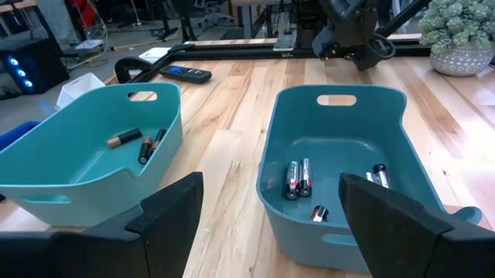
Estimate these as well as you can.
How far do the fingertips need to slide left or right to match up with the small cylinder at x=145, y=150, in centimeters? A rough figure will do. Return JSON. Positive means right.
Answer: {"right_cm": -16}
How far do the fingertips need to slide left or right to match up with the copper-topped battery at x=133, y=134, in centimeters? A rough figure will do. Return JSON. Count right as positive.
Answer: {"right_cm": -19}
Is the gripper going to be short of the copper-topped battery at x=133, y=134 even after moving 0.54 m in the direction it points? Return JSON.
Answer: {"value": false}
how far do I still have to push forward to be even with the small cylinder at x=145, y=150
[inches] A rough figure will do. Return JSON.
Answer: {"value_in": 9}
